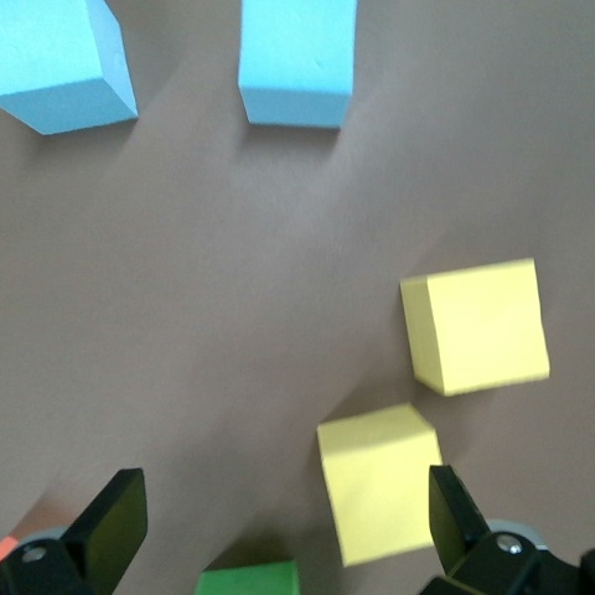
**Suppose a coordinate system puts the green block at (x=270, y=573) at a lower x than the yellow cube at (x=378, y=455). Toward which image side, right or left, does x increase?
A: left
B: right**
B

**If paint floods the photo upward from the bottom, does the green block at (x=270, y=573) stay clear of it longer than the light blue matte foam cube at (x=50, y=56)?
A: yes
B: no**
B

**If x increases rightward in the image, is the image x of the light blue matte foam cube at (x=50, y=56) minus the image x of the green block at (x=270, y=573) positive or negative?
A: negative
B: positive**
A

